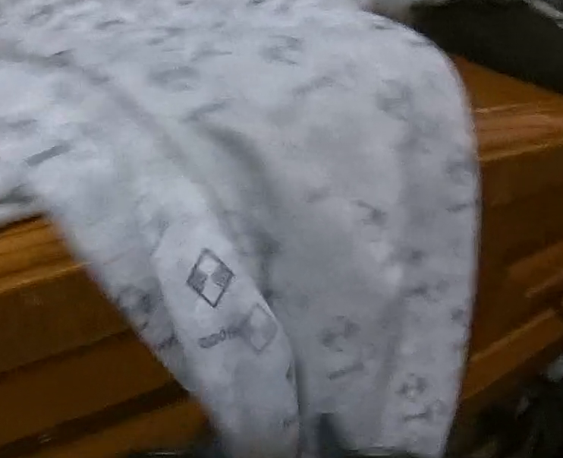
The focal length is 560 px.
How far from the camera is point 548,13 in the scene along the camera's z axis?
26.5 cm

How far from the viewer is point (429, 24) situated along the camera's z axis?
0.27 m

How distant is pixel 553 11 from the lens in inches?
10.64

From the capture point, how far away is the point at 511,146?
0.18 metres

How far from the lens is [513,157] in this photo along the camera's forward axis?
18.2 centimetres

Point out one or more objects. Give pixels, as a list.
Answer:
- garment (306, 255)
